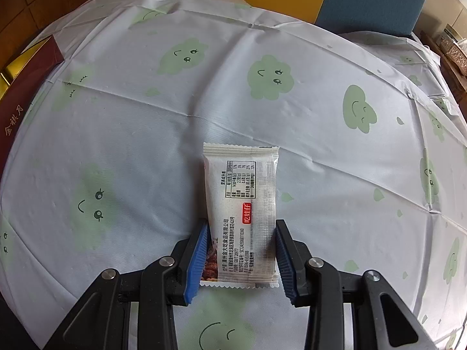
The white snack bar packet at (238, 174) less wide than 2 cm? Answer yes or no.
no

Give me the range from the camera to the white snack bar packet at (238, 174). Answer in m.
It's roughly 0.120 m from the lens.

